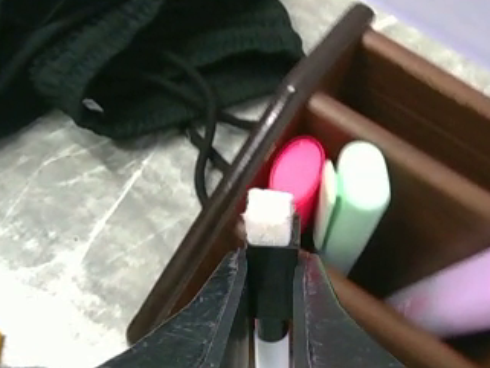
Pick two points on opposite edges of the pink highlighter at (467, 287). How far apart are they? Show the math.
Actual size ≈ 2.2 cm
Opposite edges: (457, 264), (487, 330)
Apparent size = √((487 − 457)² + (330 − 264)²) = 72 px
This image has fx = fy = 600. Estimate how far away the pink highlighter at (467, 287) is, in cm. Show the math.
Distance from the camera = focal length × actual size ÷ apparent size = 600 × 2.2 ÷ 72 = 18.3 cm
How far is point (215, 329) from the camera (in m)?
0.097
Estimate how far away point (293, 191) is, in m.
0.193
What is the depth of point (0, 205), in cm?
30.7
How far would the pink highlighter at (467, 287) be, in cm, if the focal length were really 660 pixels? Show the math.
Distance from the camera = focal length × actual size ÷ apparent size = 660 × 2.2 ÷ 72 = 20.2 cm
